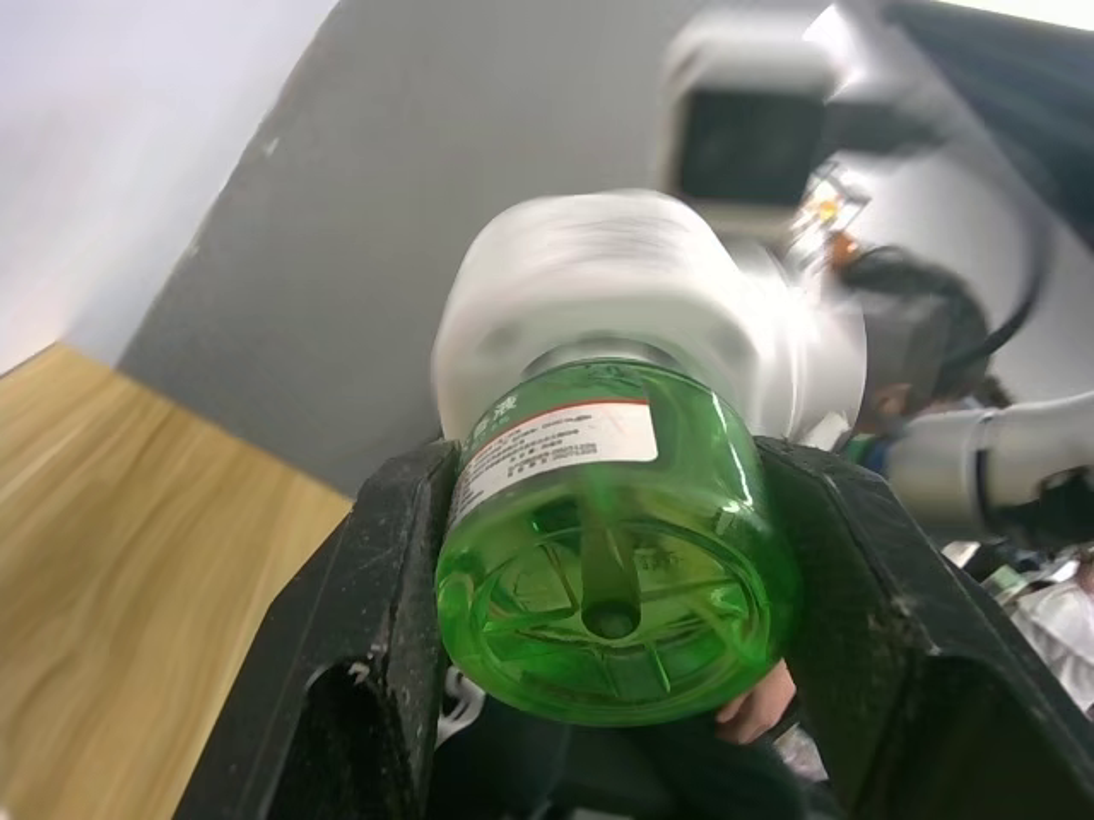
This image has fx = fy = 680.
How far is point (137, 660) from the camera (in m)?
0.341
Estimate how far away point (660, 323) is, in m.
0.100
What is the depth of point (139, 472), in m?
0.441
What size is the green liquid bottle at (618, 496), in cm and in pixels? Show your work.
Real size ≈ 4.7 cm
Endpoints: (618, 361), (618, 725)
Size in the image = 725 - 361 = 364 px
